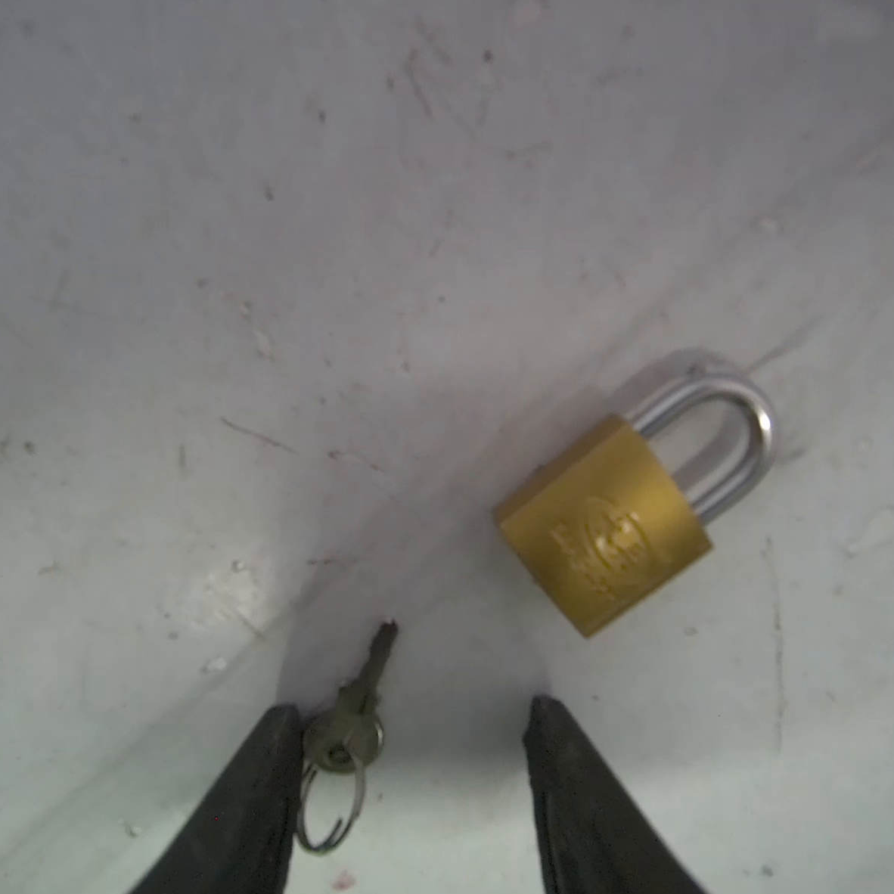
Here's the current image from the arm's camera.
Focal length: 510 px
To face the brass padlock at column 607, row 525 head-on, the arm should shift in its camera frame up.
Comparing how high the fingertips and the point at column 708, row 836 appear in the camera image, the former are higher.
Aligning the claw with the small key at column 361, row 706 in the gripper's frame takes 8 mm left and 3 mm up.
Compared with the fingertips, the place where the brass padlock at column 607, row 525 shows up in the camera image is higher.
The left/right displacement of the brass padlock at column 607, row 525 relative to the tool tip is 30 mm right.
